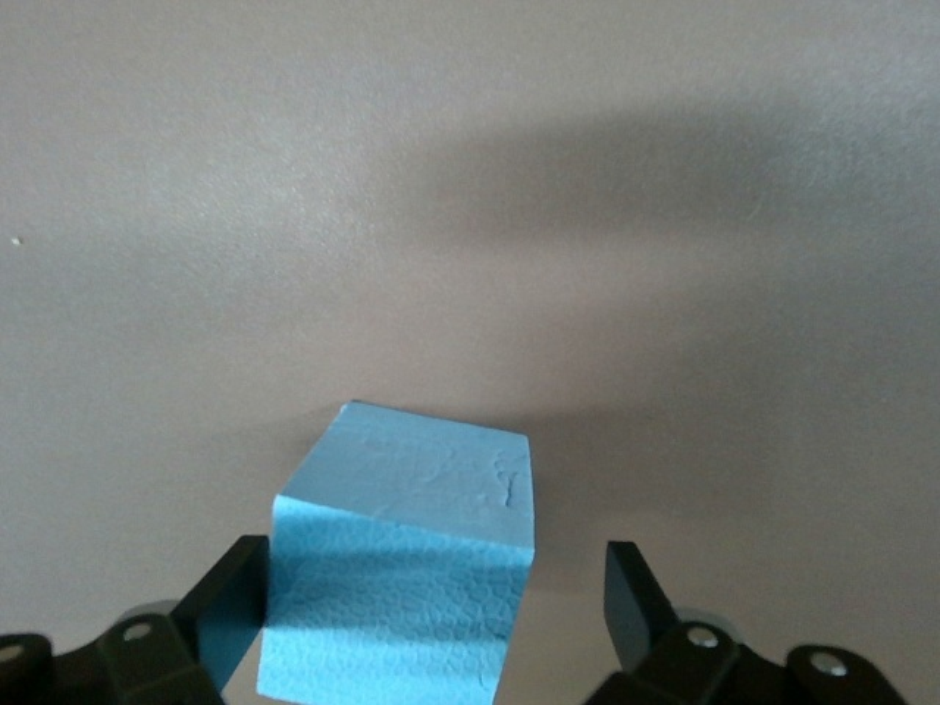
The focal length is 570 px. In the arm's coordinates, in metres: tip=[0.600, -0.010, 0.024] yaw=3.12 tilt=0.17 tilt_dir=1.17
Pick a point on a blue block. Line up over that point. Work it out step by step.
Blue block: pixel (404, 580)
Going straight down, the gripper lands at: (438, 574)
Error right in the image ≈ -0.004 m
Error up in the image ≈ 0.017 m
Image right, in the arm's axes = (cos(yaw), sin(yaw)) = (cos(3.12), sin(3.12)) = (-1.000, 0.022)
Image up, in the arm's axes = (-sin(yaw), cos(yaw)) = (-0.022, -1.000)
Move = error right × image right + error up × image up = -0.004 × (-1.000, 0.022) + 0.017 × (-0.022, -1.000) = (0.004, -0.017) m
Target = tip + move = (0.600, -0.010) + (0.004, -0.017) = (0.604, -0.027) m
Length of the move = √(0.004² + (-0.017)²) = 0.017 m
Lined up to begin with (within 0.02 m)? 0.017 < 0.02, so yes
